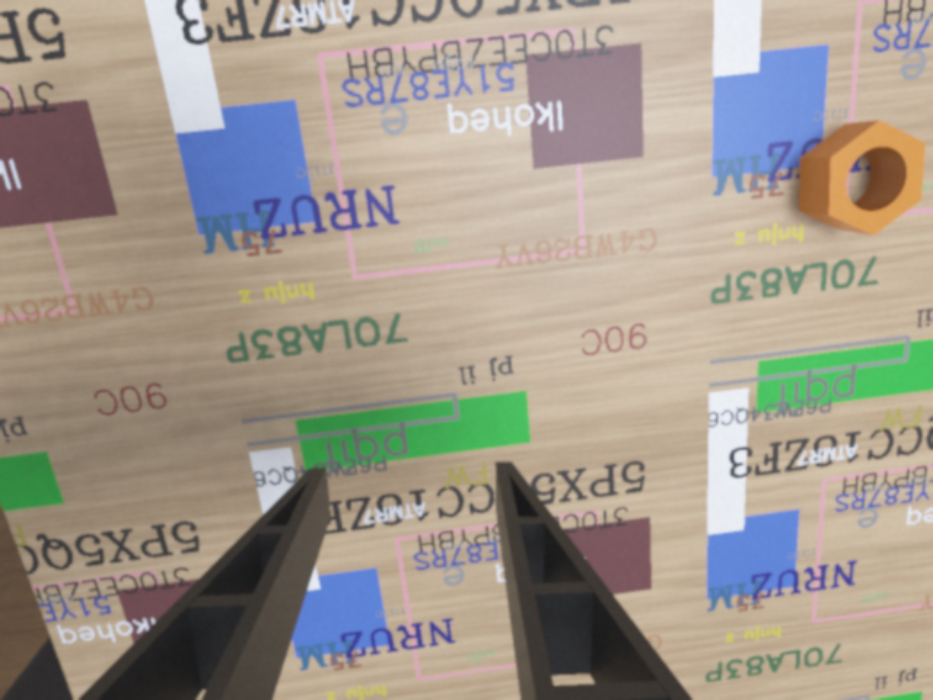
The nut @ (884, 185): left or right of the hand? Use a full sentence.
Answer:
To center on the nut @ (884, 185), the arm must translate right.
gripper to point (72, 161) move?? left right up down fwd back
Use a full sentence.
Answer:
The displacement from the fingertips to point (72, 161) in the end-effector frame is 11.2 cm to the left, 7.1 cm up and 8.6 cm forward.
how far to point (242, 349) from the fingertips
Use a full sentence.
Answer:
Right now, point (242, 349) is 11.1 cm from the gripper tips.
The gripper tips — how far from point (416, 155)? Use a full sentence.
Answer:
Point (416, 155) sits 11.8 cm from the gripper's fingertips.
